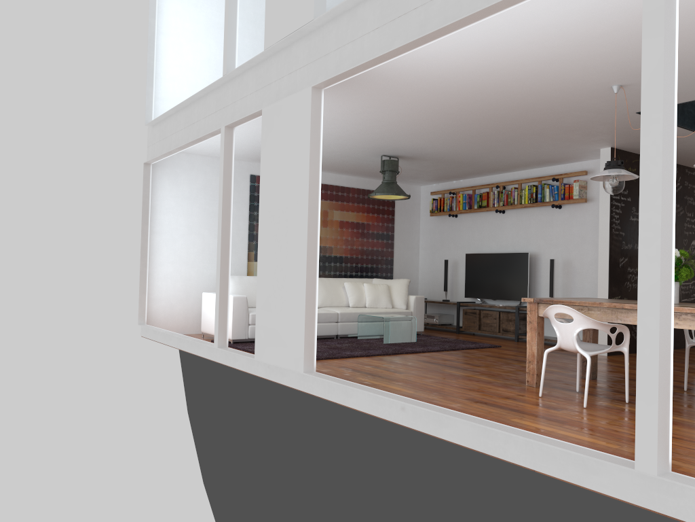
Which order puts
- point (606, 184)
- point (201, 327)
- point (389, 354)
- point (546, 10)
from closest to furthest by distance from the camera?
point (546, 10) → point (606, 184) → point (389, 354) → point (201, 327)

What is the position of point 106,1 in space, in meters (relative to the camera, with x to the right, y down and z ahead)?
(-3.37, -3.62, 8.40)

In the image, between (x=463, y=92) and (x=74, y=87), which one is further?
(x=74, y=87)

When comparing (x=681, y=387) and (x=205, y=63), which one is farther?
(x=205, y=63)

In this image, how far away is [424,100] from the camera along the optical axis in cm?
553

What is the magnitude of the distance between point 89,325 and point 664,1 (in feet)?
27.2

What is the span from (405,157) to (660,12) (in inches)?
234

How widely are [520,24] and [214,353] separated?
4008mm

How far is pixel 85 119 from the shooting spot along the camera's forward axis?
8.80 meters

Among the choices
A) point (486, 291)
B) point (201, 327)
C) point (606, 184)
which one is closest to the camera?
point (606, 184)

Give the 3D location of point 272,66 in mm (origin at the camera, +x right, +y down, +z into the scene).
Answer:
(-641, -1656, 5143)

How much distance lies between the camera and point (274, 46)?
16.2 feet

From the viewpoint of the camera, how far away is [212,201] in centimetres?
855

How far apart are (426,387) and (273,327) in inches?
52.0

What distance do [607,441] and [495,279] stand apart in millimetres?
5838

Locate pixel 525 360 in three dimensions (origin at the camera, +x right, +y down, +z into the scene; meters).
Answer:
(1.95, 1.09, 6.60)

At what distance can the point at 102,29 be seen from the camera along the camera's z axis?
8.55 m

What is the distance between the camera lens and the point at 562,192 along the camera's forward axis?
8.22 m

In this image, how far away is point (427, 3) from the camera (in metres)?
3.55

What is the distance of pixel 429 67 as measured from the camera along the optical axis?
4662 millimetres

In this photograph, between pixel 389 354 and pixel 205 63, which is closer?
pixel 389 354

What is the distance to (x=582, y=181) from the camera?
8.04 m

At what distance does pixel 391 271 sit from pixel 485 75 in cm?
587
